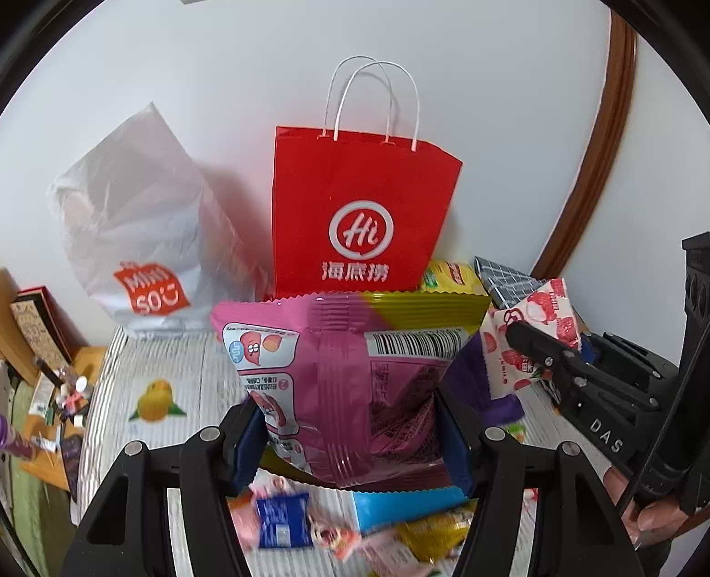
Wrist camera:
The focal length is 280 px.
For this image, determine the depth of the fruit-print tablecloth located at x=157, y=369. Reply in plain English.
Relative to the camera, the fruit-print tablecloth located at x=157, y=369 sits at a depth of 30.3 centimeters.
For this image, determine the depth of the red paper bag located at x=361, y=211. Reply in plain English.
Relative to the camera, the red paper bag located at x=361, y=211 sits at a depth of 33.9 centimeters.
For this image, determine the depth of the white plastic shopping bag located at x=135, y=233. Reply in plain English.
Relative to the camera, the white plastic shopping bag located at x=135, y=233 sits at a depth of 21.5 centimeters.
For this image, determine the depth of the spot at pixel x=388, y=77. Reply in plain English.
Relative to the camera, the spot at pixel x=388, y=77 sits at a depth of 31.1 centimeters.
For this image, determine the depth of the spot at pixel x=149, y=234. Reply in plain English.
Relative to the camera, the spot at pixel x=149, y=234 sits at a depth of 22.7 centimeters.
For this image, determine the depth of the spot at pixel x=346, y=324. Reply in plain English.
Relative to the camera, the spot at pixel x=346, y=324 sits at a depth of 9.1 centimeters.
